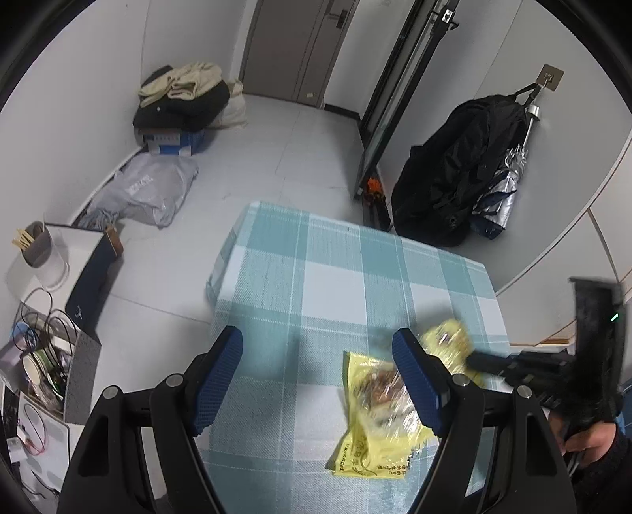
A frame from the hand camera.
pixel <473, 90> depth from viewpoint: 48.3 centimeters
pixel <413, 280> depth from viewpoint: 31.5 centimeters
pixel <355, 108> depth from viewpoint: 192.8 centimeters
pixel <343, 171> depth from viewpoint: 126.8 centimeters
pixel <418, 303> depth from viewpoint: 29.5 centimeters
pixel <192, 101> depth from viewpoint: 69.3 centimeters
